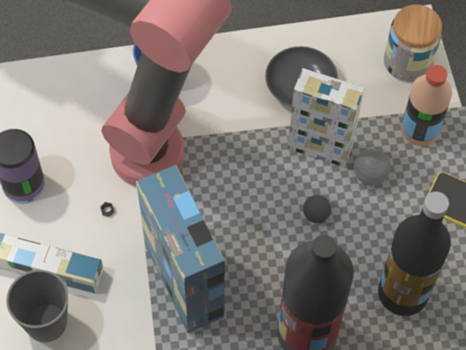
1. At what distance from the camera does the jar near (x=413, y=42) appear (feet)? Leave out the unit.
6.0
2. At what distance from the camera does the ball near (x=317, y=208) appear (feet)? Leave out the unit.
5.8
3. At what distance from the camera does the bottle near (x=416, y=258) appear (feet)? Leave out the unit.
5.1
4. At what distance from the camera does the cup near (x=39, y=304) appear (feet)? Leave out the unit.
5.7
